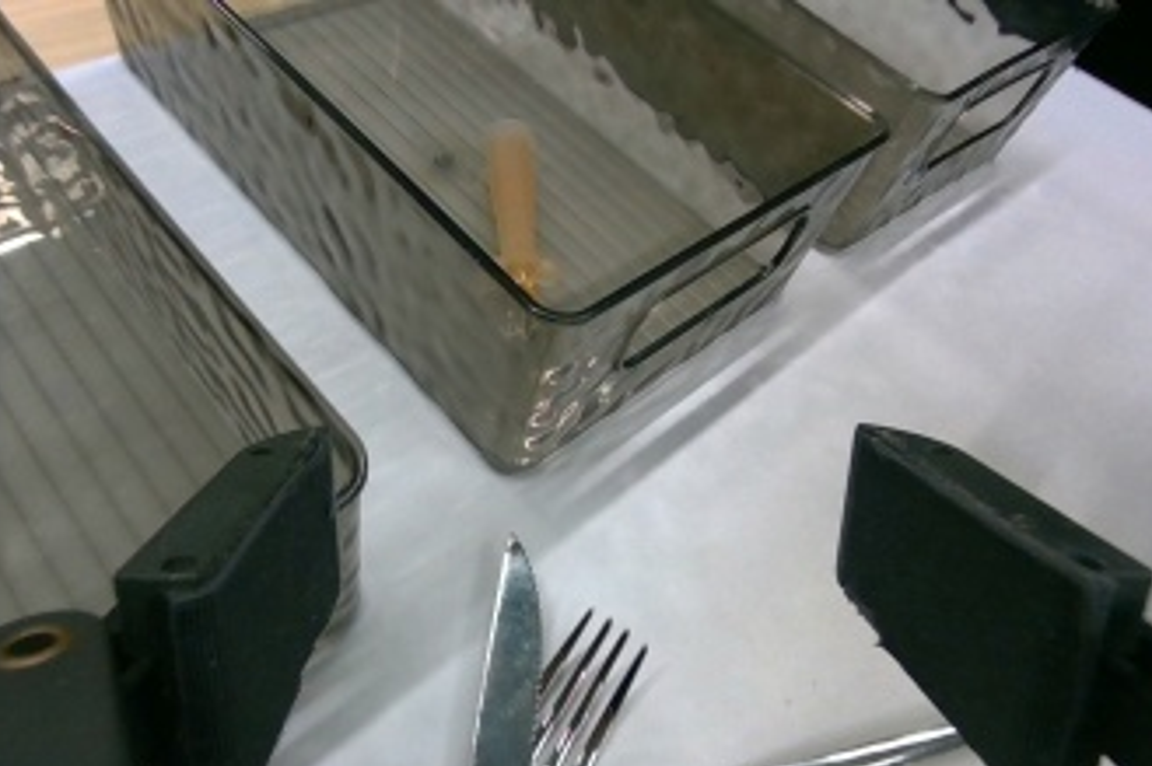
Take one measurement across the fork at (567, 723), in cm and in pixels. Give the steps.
Physical size ~ 1.9 cm
Opposite edges: (537, 710), (604, 740)
Size in pixels = sqrt((604 - 537)**2 + (740 - 710)**2) = 73 px
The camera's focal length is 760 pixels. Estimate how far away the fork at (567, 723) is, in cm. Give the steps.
Distance = focal length * physical size / size in pixels = 760 * 1.9 / 73 = 19.8 cm
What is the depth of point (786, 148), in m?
0.272
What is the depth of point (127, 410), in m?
0.225
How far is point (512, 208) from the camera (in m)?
0.280
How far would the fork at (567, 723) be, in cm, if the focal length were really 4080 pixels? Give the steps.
Distance = focal length * physical size / size in pixels = 4080 * 1.9 / 73 = 106.2 cm
